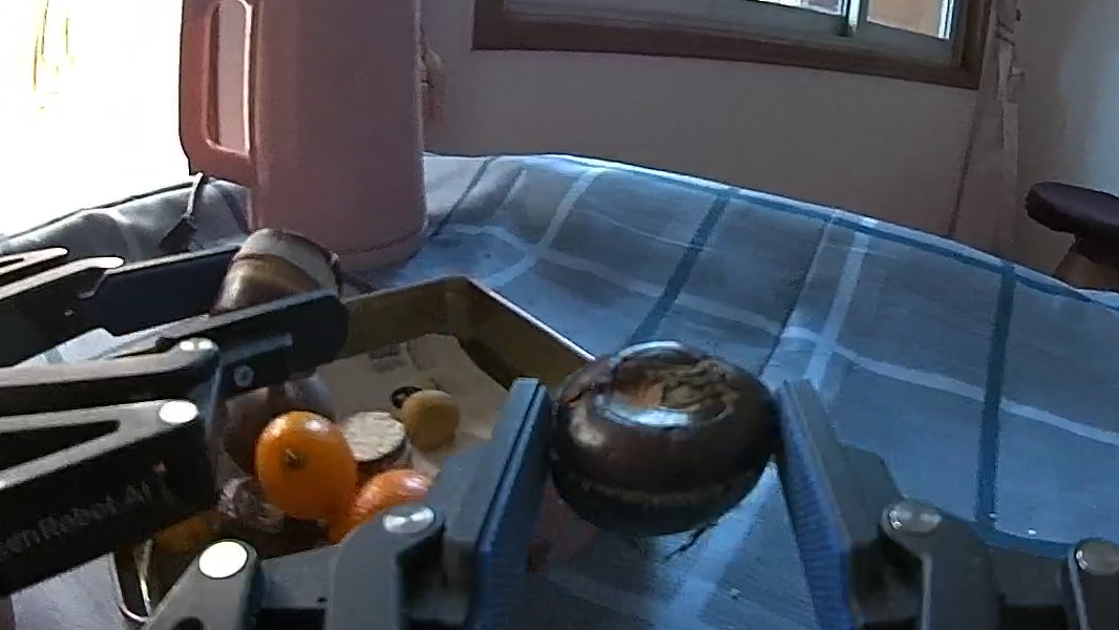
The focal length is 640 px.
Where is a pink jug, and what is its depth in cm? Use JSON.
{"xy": [329, 161], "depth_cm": 39.1}
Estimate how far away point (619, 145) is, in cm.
142.6
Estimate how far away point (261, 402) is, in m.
0.200
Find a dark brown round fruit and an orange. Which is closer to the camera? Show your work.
Dark brown round fruit: at (661, 431), depth ~ 10.5 cm
Orange: at (305, 464), depth ~ 16.5 cm
Comparison: 10.5 < 16.5
Answer: dark brown round fruit
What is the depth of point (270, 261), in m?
0.149
